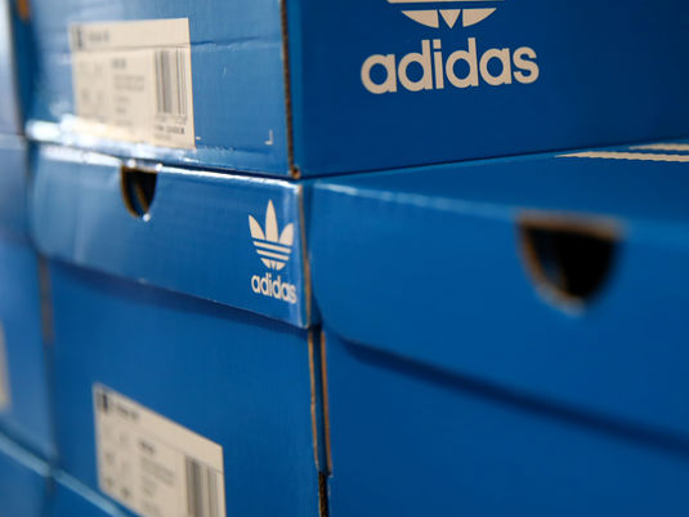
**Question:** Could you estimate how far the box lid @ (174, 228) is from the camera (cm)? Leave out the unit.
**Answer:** 91.5

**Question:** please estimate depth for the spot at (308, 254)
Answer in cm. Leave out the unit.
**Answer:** 81.1

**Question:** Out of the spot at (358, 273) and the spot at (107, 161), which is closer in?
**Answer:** spot at (358, 273)

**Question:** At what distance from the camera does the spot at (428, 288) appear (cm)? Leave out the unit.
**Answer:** 74.0

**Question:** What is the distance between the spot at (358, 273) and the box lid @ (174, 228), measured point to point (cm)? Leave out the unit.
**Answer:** 18.2

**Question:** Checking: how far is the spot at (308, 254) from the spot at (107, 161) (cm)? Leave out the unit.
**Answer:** 23.8

